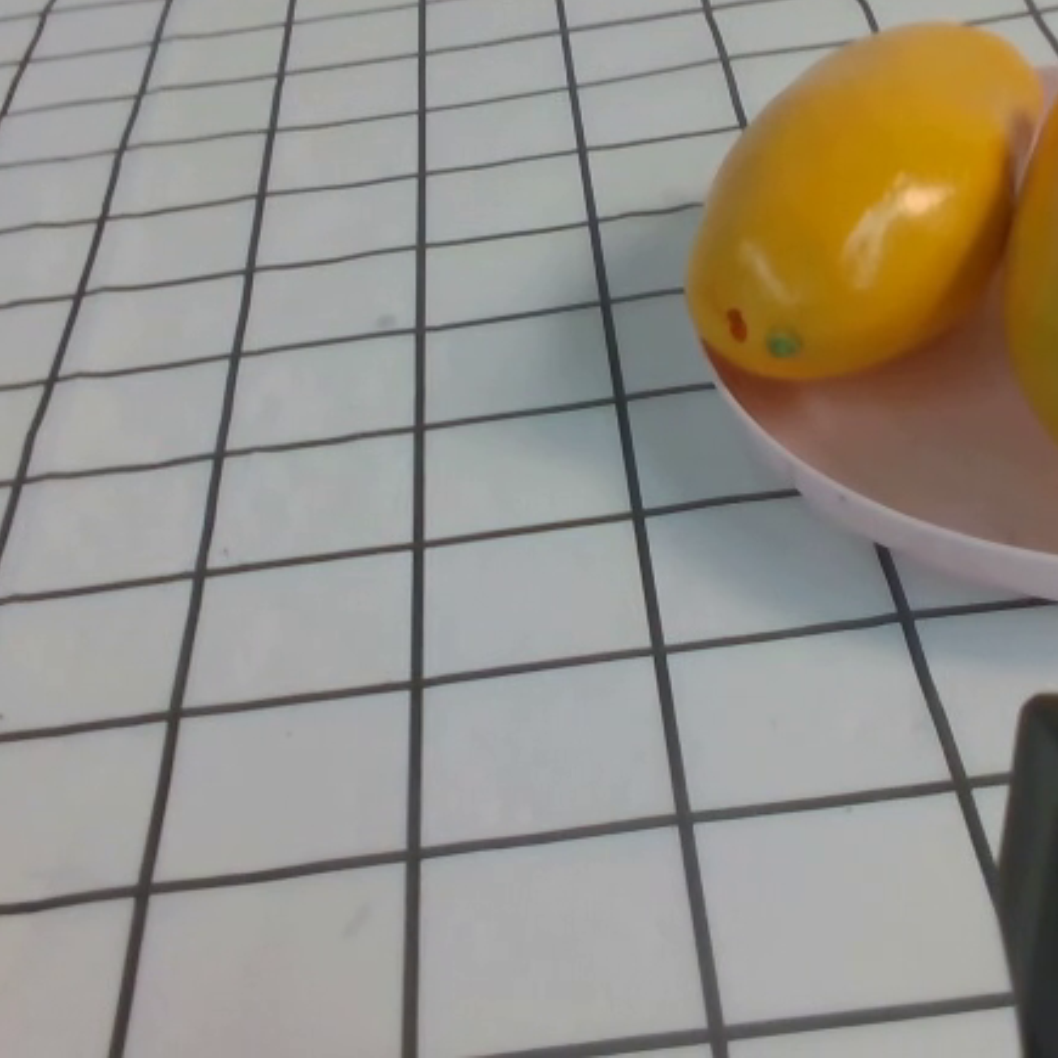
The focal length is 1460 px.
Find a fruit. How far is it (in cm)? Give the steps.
Position in the image: (854, 220)
Endpoints: (726, 163), (1005, 239)
Apparent size = sqrt((1005 - 726)**2 + (239 - 163)**2) = 289 px
Actual size ~ 6.1 cm
Depth = focal length * actual size / apparent size = 1460 * 6.1 / 289 = 30.8 cm
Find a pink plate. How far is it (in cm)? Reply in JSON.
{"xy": [925, 456], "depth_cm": 31.6}
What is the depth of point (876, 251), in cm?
29.6
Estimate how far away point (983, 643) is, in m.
0.279
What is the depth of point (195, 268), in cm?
41.9
